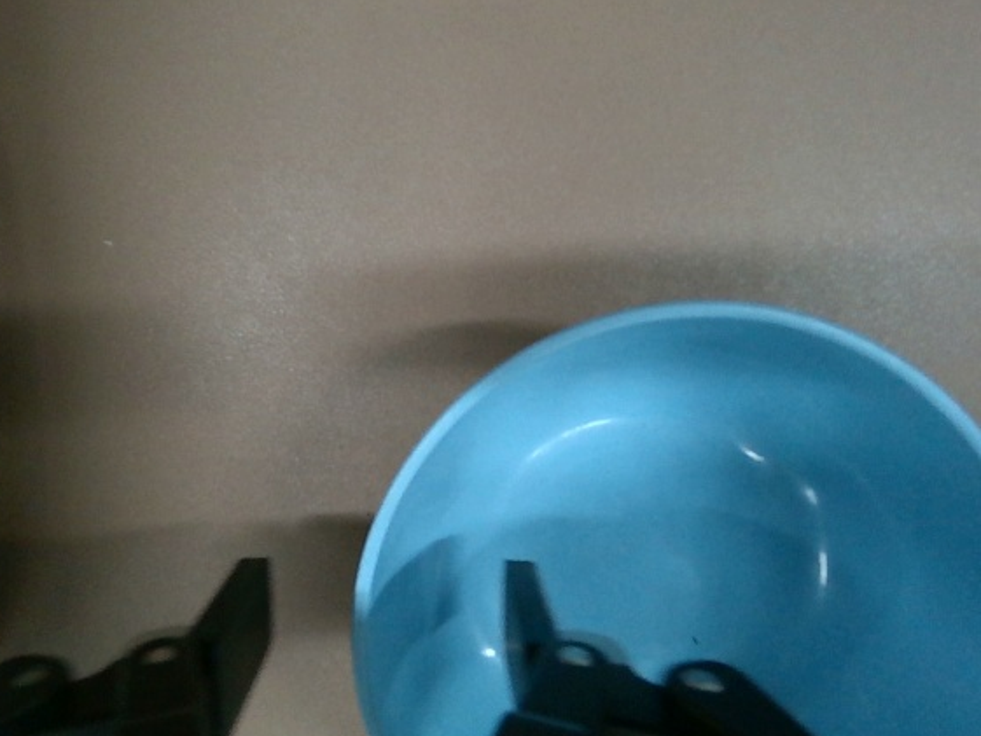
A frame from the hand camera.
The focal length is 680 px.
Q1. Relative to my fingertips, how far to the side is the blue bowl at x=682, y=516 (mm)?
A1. Compared with the fingertips, the blue bowl at x=682, y=516 sits off to the side by 75 mm to the right.

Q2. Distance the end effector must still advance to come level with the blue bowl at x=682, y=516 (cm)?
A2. Along the tool axis, the blue bowl at x=682, y=516 sits beyond the tool tip by 0.7 cm.

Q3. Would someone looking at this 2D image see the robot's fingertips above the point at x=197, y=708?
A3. Yes.

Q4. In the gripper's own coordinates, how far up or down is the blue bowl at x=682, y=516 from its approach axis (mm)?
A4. The gripper's vertical error to the blue bowl at x=682, y=516, expressed in its own frame, is 23 mm up.

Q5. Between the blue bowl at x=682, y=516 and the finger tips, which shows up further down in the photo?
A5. The finger tips are further down in the photo.

